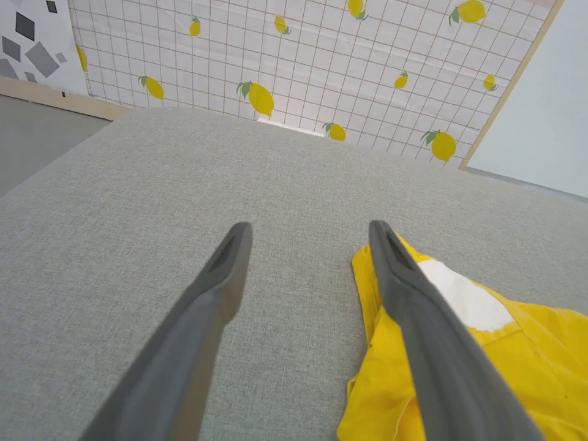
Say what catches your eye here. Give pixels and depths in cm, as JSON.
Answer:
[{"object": "garment", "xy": [550, 354], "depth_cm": 19.8}]

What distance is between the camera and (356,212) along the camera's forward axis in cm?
30.2

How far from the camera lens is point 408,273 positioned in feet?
0.267

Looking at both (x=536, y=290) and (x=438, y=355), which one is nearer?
(x=438, y=355)

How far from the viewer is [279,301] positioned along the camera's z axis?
216mm

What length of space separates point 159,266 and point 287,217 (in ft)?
0.380

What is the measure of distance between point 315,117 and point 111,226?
775mm

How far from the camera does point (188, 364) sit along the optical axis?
0.206 feet

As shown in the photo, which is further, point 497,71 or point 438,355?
point 497,71

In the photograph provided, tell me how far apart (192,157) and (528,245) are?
38.0 centimetres

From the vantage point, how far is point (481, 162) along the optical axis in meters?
1.113

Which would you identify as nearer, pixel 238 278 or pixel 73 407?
pixel 238 278

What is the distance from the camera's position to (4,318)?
18.1 centimetres

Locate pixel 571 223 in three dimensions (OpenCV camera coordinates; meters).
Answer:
(0.364, 0.005, 0.374)

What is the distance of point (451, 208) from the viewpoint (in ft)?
1.113

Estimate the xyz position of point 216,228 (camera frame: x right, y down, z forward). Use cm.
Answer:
(-6.6, 0.7, 25.7)

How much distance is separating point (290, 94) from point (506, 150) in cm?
82.9

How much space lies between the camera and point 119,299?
20.1cm
